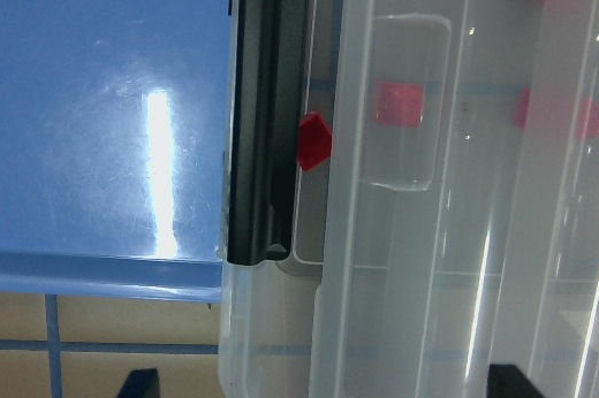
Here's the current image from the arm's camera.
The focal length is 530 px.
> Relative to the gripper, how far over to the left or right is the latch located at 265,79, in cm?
That's 1.9 cm left.
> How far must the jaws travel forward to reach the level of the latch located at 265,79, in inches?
Looks like 3.9 in.
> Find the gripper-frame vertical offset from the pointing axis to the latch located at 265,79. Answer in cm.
The gripper should go 9.6 cm up.
